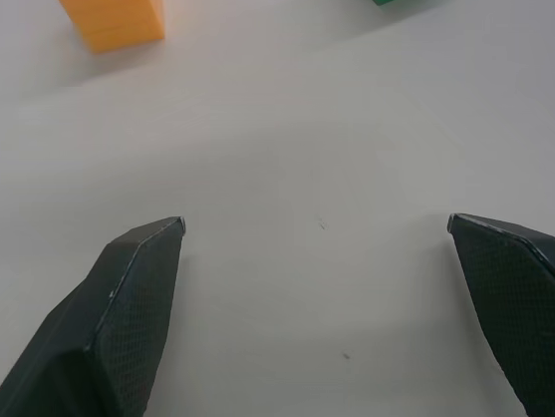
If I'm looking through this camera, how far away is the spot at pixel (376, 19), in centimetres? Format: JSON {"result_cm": 15.1}
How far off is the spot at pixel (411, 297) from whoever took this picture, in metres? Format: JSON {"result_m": 0.098}
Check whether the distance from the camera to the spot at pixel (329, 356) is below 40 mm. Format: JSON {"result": false}
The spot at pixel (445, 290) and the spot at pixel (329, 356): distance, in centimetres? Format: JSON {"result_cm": 3.3}
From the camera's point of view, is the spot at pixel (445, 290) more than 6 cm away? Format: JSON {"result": true}
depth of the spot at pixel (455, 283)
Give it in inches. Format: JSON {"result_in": 3.9}
